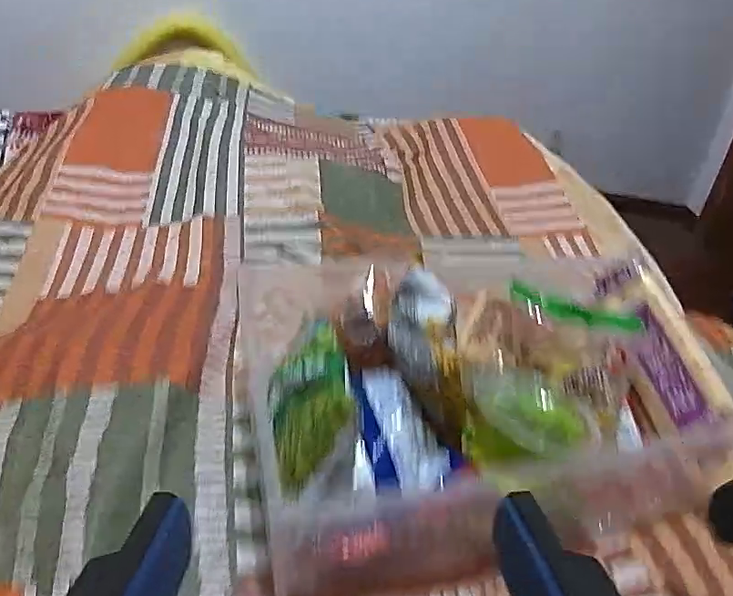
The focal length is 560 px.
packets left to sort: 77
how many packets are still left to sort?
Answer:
There are 77 packets left to sort.
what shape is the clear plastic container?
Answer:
It's rectangular.
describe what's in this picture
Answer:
A clear plastic box full of assorted packets sits on a striped patchwork bedspread, with a pale wall behind and dark gripper fingertips at the bottom edge.
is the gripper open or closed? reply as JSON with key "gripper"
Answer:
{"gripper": "open"}
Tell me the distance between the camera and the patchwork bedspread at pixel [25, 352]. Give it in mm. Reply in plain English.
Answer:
That's 326 millimeters.
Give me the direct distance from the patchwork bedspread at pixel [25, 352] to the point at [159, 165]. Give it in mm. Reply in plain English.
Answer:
About 348 millimeters apart.
